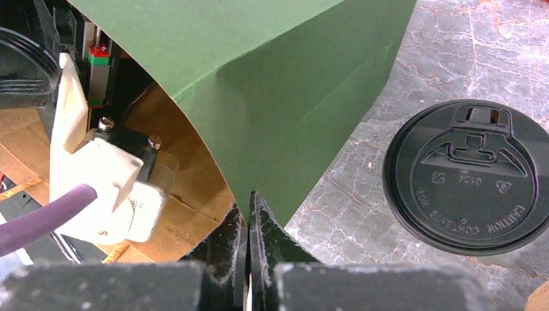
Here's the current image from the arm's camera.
Question: What's the range from the camera to the loose black lid seen at column 474, row 178?
1: 28.8 cm 2: 19.2 cm
Answer: 2

Question: What's the range from the camera to the spot at pixel column 4, row 86?
1: 51.1 cm 2: 27.1 cm 3: 14.4 cm
Answer: 3

Question: What's the range from the camera to the spot at pixel column 509, row 69?
1: 64.7 cm 2: 30.6 cm
Answer: 2

Question: What's the range from the camera to the spot at pixel column 338, row 199?
1: 16.7 cm 2: 4.4 cm 3: 32.4 cm 4: 8.6 cm
Answer: 3

Question: What's the range from the camera to the spot at pixel column 359, row 163?
1: 32.6 cm 2: 19.2 cm
Answer: 1

Question: What's the range from the camera to the spot at pixel column 399, row 162?
1: 20.2 cm 2: 29.4 cm
Answer: 1

Question: Is the separation between the spot at pixel column 485, row 197 and the camera under 30 cm?
1: No 2: Yes
Answer: 2

